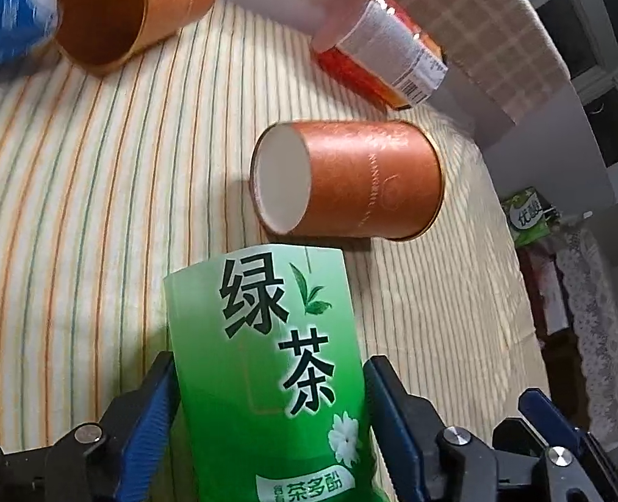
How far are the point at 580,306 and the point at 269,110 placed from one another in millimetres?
1111

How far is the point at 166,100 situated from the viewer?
0.585ft

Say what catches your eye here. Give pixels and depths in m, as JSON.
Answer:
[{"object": "green tea-label plastic cup", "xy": [280, 416], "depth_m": 0.087}]

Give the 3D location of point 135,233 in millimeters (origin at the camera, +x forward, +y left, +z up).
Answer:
(142, 71, 8)

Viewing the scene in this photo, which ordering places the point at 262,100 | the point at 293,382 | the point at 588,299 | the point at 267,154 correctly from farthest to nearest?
1. the point at 588,299
2. the point at 262,100
3. the point at 267,154
4. the point at 293,382

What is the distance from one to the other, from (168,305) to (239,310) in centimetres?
2.8

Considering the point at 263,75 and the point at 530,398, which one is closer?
the point at 530,398

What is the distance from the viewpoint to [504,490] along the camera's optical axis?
0.211 feet

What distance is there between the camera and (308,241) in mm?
201

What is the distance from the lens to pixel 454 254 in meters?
0.309

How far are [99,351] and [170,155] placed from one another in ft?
0.319

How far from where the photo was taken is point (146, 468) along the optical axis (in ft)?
0.242

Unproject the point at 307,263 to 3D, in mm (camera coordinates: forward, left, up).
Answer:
(105, 0, -3)

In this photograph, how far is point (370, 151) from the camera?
0.166 meters

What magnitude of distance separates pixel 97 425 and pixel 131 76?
17.3 cm

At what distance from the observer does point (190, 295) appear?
0.102 meters

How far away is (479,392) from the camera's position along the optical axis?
10.29 inches

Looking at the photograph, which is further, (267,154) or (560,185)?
(560,185)
